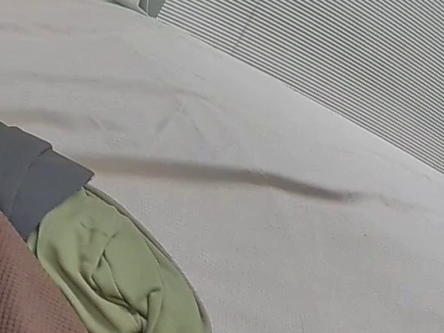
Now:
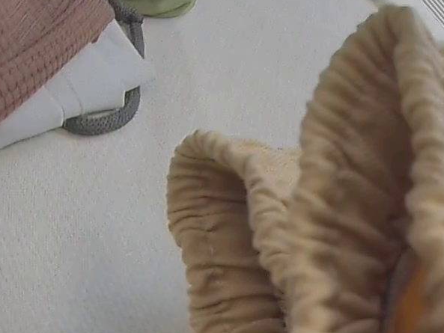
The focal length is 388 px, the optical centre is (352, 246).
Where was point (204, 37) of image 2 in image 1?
out of view
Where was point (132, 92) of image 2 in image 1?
out of view
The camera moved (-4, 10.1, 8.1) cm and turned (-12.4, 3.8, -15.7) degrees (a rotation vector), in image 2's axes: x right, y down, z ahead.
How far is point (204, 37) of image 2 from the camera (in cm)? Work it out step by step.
Match in image 1: out of view, so can't triangulate
Depth ≈ 15.3 cm
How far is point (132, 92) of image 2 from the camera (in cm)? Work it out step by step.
Match in image 1: out of view, so can't triangulate
Depth ≈ 11.0 cm
